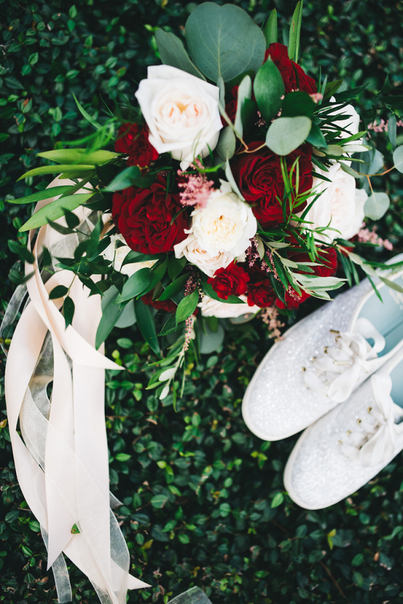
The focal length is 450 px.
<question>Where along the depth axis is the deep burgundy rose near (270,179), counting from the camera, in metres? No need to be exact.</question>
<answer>0.39</answer>
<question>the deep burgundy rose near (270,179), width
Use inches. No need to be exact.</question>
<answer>3</answer>
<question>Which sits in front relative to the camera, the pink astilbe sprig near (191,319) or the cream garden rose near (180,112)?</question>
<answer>cream garden rose</answer>
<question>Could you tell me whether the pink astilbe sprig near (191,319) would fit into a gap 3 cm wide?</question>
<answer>yep</answer>
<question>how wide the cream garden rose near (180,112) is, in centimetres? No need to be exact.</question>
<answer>9</answer>
